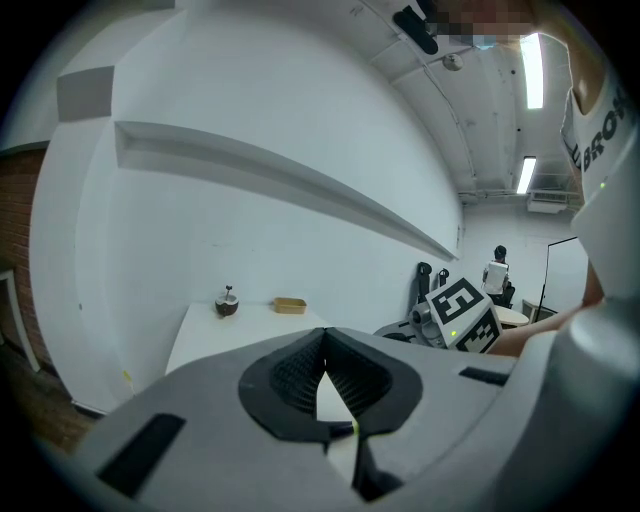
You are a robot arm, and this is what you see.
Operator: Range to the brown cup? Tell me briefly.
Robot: The camera is 551 millimetres from the brown cup.
